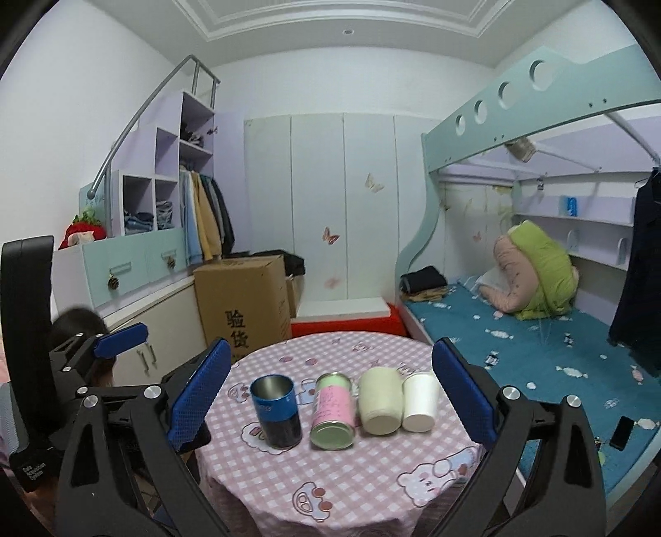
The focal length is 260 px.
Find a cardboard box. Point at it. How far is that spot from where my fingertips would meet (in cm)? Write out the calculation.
Where the fingertips would meet: pixel (331, 339), depth ≈ 12.9 cm
Cardboard box: pixel (294, 282), depth ≈ 172.9 cm
Forward = object depth − fingertip depth = 172.9 − 12.9 = 160.0 cm
Right of the fingertips ≈ -23.5 cm
Down from the fingertips ≈ 5.2 cm
Total distance = √(forward² + right² + down²) = √(160.0² + (-23.5)² + 5.2²) = 161.8 cm
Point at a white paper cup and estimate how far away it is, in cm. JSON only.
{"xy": [421, 386], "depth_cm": 36.4}
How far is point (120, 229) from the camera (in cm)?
79.8
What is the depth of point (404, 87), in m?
1.642
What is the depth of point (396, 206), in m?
1.822
